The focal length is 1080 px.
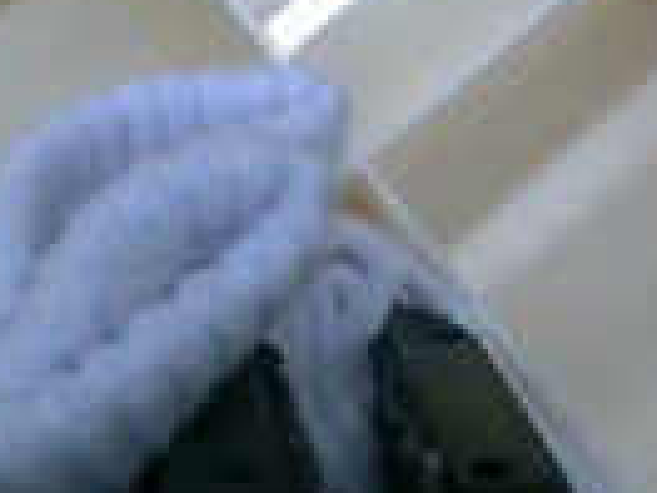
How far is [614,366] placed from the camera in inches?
5.96

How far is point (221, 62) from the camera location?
13.5 centimetres

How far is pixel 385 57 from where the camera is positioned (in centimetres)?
15.4

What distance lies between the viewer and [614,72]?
15.6cm

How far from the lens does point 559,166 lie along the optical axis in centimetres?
15.4

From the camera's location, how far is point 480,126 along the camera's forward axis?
0.15 metres

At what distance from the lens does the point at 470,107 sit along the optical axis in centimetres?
14.4

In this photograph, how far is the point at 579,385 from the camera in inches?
5.93

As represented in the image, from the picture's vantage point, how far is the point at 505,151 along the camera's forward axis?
0.15m
